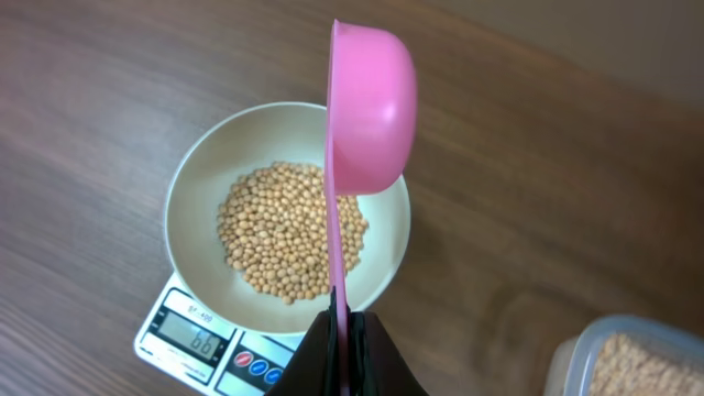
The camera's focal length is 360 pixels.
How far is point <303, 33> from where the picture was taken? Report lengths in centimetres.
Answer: 42.1
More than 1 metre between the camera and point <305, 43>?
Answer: No.
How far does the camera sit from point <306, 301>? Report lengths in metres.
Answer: 0.280
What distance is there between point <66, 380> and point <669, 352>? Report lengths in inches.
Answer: 18.9
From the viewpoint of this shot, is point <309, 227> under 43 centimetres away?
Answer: Yes.
